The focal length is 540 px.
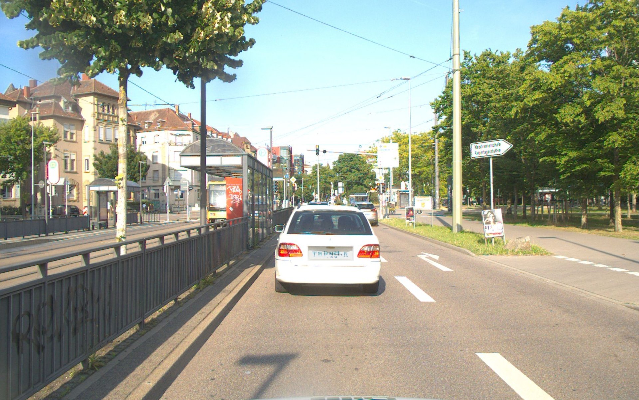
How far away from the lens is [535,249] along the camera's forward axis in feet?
51.9

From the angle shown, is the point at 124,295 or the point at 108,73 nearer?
the point at 124,295

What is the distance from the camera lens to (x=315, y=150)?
45117 mm

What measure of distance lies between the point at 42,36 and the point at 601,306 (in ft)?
28.1

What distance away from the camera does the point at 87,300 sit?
444 cm

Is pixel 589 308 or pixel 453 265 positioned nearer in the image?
pixel 589 308

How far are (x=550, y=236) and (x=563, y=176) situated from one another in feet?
11.8

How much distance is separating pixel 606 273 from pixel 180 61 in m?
9.70

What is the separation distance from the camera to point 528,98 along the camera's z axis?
21.7 metres

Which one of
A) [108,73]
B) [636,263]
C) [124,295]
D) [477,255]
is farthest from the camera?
[477,255]

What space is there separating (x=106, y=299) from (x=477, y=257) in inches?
504

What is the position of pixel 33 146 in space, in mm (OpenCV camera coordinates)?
(-28152, -4650, 51860)

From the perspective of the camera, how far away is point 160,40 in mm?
6250

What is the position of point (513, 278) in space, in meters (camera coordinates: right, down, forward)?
(4.01, 1.65, 11.41)

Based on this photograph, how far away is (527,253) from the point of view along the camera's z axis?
51.1 ft

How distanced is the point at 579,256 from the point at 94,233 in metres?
23.5

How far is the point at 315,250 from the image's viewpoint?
8094 millimetres

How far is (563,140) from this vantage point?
92.5 feet

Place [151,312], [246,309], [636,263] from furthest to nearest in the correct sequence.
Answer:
[636,263] → [246,309] → [151,312]

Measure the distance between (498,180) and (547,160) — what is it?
11.3 m

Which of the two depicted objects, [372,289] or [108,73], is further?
[372,289]

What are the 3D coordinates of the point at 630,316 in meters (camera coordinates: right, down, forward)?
(4.28, 1.60, 7.52)

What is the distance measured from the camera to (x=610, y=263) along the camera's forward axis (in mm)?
12800
